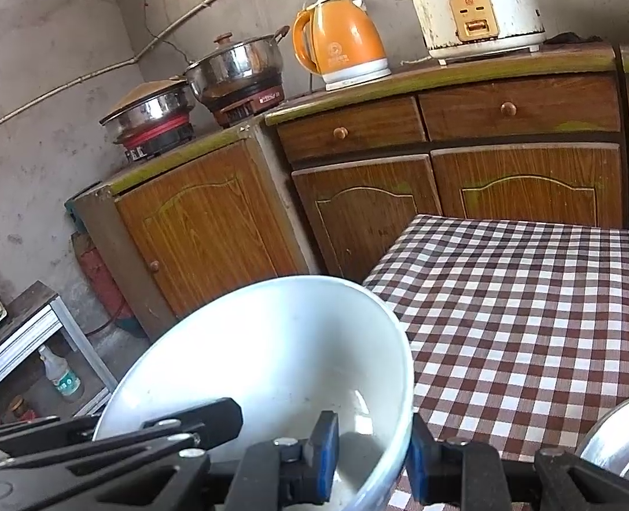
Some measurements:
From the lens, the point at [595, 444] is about 24.8 cm away.
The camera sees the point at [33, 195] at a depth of 157.4 cm.
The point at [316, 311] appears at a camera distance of 16.4 cm.
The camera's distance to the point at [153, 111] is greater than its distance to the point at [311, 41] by 23.8 cm.
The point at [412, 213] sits 89.2 cm from the camera.
